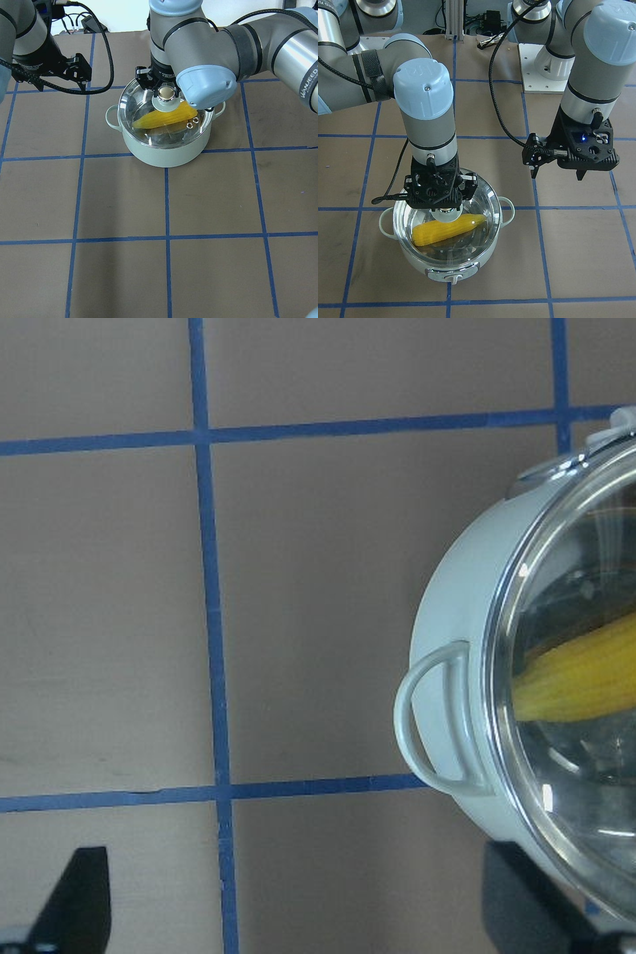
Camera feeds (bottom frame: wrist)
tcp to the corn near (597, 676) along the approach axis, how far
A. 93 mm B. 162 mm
B
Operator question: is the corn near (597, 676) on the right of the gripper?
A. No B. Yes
B
